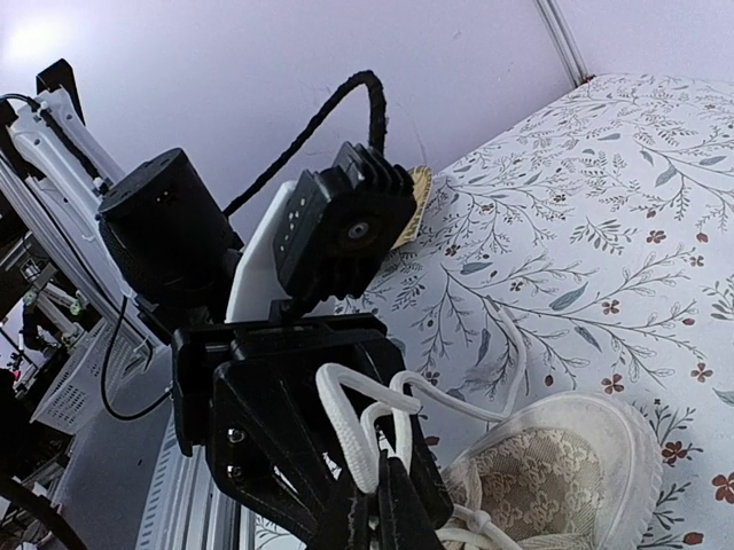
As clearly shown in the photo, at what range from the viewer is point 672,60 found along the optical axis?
0.396 metres

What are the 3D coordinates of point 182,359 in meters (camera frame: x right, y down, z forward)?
(-0.071, 0.033, 0.135)

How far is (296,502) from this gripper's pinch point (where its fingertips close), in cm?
5.5

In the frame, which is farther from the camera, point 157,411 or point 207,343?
point 157,411

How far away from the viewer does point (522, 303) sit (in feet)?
0.939

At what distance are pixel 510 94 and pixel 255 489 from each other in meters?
0.723

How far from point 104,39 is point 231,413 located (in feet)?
2.273

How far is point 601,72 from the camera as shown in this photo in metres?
0.573

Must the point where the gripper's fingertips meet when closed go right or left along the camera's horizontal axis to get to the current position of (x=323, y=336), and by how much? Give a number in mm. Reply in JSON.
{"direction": "left", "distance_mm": 20}

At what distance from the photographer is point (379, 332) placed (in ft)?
0.590

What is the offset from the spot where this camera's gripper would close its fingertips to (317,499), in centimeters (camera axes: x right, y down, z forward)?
(-1.7, 1.6, 1.0)

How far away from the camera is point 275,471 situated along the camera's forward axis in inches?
5.55

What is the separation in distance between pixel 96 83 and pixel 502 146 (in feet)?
2.250

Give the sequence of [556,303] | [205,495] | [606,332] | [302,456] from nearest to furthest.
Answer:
[302,456] < [606,332] < [556,303] < [205,495]

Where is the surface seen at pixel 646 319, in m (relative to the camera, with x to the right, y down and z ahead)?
(0.177, 0.029, 0.206)

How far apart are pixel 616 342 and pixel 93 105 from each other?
781 millimetres

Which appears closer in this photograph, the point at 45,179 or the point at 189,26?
the point at 45,179

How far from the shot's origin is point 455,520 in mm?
136

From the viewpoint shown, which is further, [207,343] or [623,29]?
[623,29]

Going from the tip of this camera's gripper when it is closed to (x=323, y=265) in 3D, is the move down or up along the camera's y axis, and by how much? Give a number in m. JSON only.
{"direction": "up", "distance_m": 0.055}

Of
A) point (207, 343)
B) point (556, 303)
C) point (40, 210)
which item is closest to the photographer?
point (207, 343)

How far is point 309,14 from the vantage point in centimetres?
53.2

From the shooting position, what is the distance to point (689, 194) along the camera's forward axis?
0.251m

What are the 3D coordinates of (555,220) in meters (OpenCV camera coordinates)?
(0.177, -0.050, 0.340)

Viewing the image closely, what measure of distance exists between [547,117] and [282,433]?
604 millimetres

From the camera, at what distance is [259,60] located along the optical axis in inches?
21.74

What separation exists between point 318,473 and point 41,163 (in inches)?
12.09
